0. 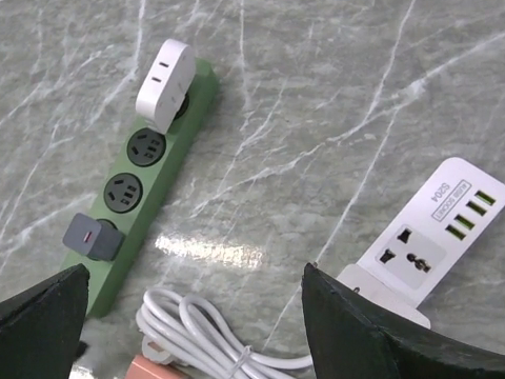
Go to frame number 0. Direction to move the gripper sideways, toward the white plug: left.
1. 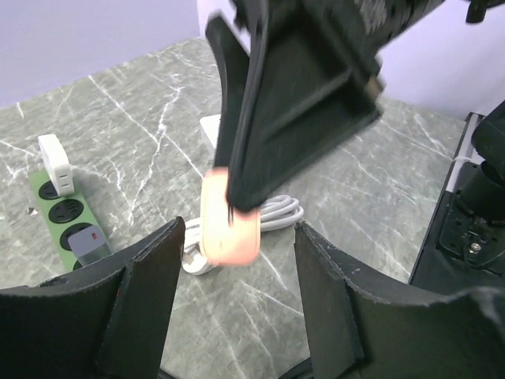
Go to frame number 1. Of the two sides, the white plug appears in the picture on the left.
